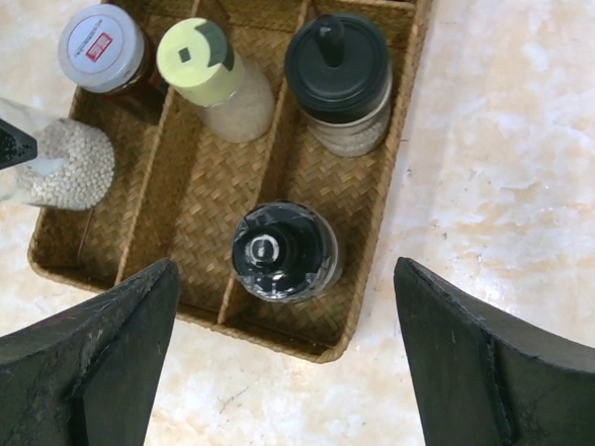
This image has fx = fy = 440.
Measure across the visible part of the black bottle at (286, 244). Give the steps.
Physical size ≈ 5.7 cm
Opposite edges: (286, 201), (286, 302)
Apparent size = 302 - 201 = 101 px
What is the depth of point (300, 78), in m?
0.259
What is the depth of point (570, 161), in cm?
32.6
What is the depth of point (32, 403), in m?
0.066
